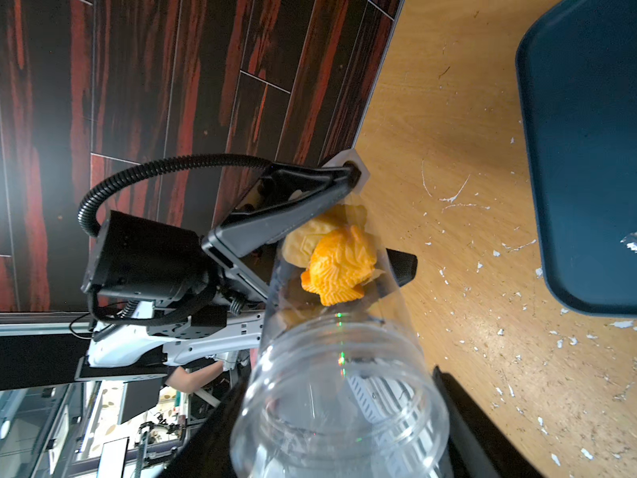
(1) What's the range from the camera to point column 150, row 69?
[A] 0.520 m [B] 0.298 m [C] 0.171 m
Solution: [A]
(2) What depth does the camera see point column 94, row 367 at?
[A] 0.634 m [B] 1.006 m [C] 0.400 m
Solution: [C]
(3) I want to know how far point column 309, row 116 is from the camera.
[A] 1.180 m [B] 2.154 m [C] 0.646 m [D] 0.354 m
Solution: [C]
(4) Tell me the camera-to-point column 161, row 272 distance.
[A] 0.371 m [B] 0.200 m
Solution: [B]
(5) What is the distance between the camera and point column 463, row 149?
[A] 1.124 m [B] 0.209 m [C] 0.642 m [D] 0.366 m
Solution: [D]
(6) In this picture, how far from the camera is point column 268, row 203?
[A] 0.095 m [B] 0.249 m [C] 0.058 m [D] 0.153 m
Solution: [D]
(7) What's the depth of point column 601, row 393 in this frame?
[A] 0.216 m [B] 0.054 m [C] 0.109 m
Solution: [A]
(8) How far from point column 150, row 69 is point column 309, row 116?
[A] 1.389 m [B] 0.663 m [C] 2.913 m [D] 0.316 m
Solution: [D]
